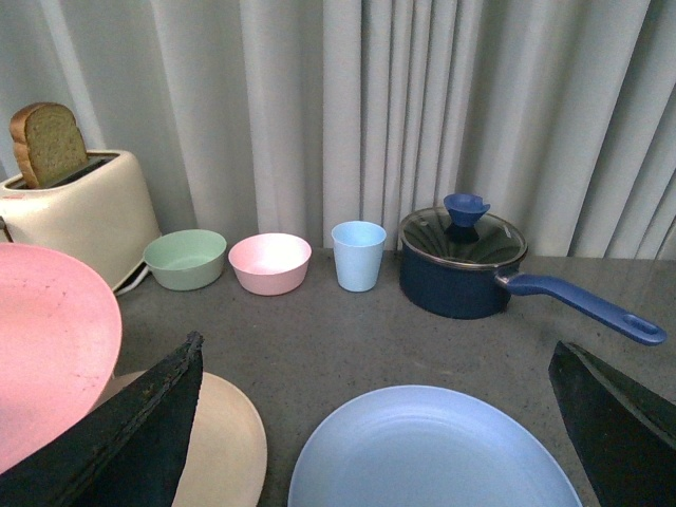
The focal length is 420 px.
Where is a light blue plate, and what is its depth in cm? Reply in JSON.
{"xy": [416, 446], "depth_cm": 38.3}
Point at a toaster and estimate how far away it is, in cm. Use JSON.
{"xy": [95, 217], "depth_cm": 53.2}
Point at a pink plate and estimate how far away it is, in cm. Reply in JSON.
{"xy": [59, 311], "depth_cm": 33.3}
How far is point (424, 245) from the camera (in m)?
0.55
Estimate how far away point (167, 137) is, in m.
0.66
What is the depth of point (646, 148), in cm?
58.6
